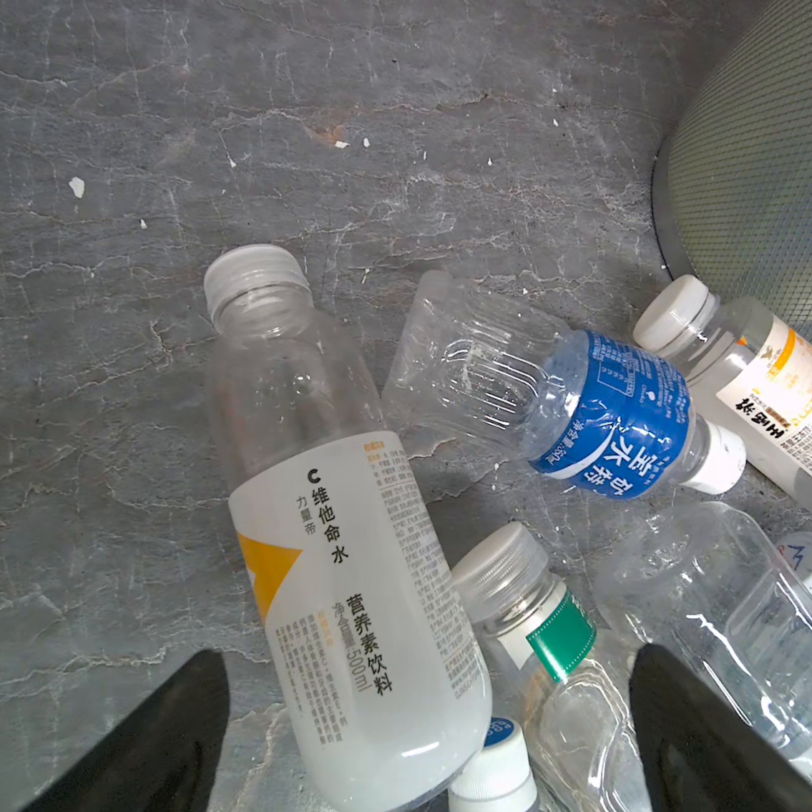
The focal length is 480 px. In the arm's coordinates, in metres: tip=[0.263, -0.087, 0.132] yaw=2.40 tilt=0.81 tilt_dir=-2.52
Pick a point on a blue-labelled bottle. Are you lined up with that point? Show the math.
Blue-labelled bottle: pixel (573, 400)
Spot straight below the gripper: (392, 648)
Error right in the picture ≈ 0.071 m
Error up in the picture ≈ 0.080 m
Picture right, in the arm's axes = (cos(yaw), sin(yaw)) = (cos(2.40), sin(2.40)) = (-0.737, 0.675)
Picture up, in the arm's axes = (-sin(yaw), cos(yaw)) = (-0.675, -0.737)
Move = error right * picture right + error up * picture up = 0.071 * (-0.737, 0.675) + 0.080 * (-0.675, -0.737) = (-0.106, -0.011) m
New position = tip + move = (0.263, -0.087) + (-0.106, -0.011) = (0.157, -0.098) m
Length of the move = sqrt((-0.106)^2 + (-0.011)^2) = 0.107 m
Lined up (within 0.02 m)? 0.107 >= 0.02, so no
